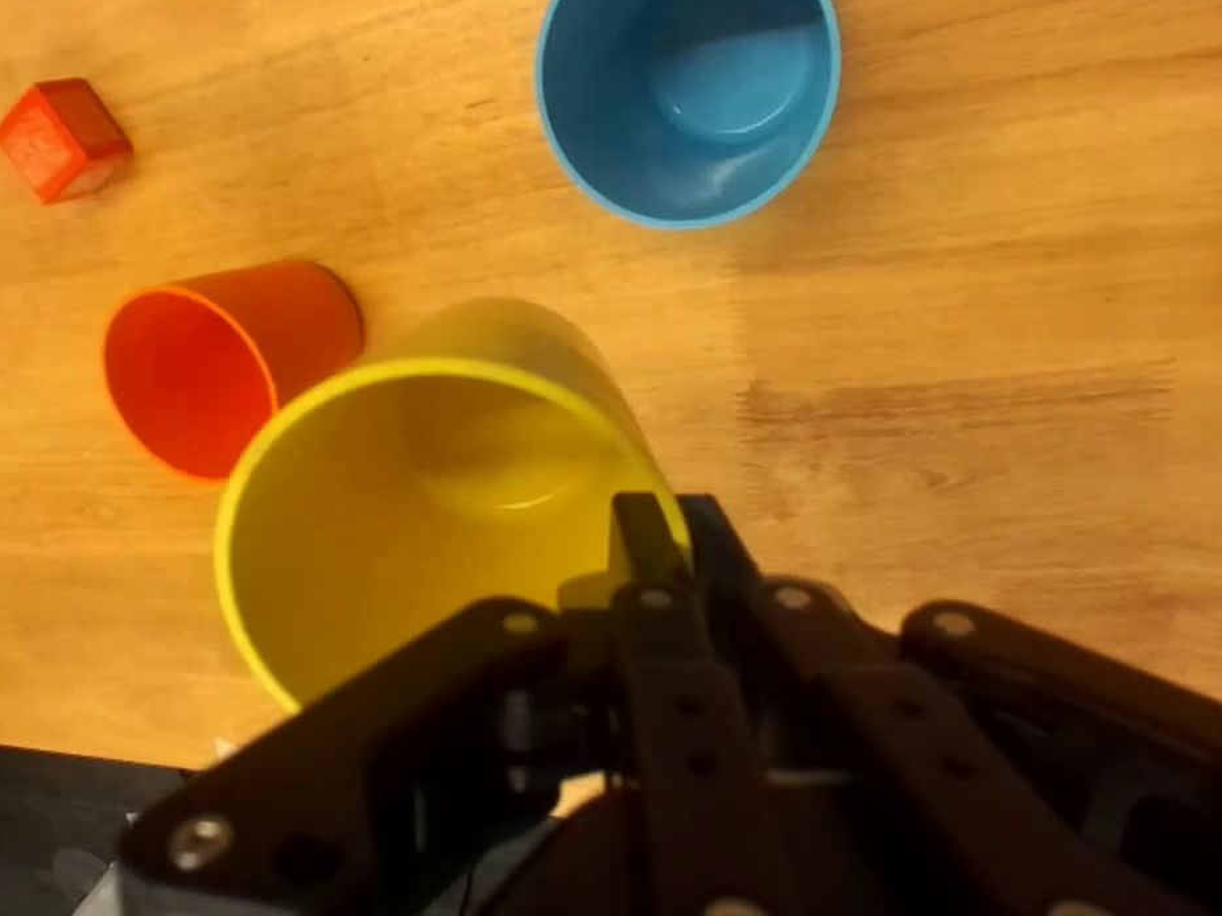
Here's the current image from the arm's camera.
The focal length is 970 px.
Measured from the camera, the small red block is 16 inches away.
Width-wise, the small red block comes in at 2 inches.
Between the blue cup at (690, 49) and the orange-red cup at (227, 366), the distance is 9 inches.
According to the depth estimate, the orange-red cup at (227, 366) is 16 inches from the camera.
